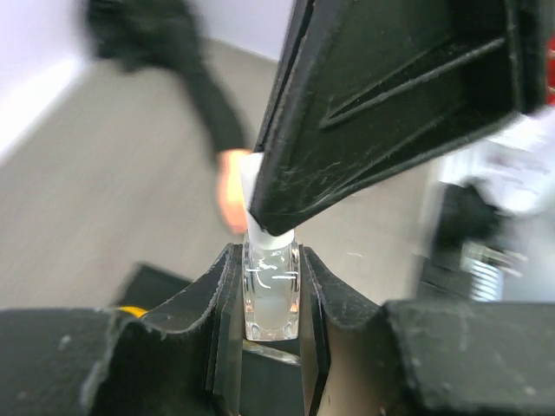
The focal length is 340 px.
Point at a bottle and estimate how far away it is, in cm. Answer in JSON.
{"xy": [270, 257], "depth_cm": 12.1}
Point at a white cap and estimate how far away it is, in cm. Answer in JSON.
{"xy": [264, 242], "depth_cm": 11.8}
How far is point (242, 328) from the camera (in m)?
0.126
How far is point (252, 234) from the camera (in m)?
0.117
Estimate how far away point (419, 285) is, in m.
0.529
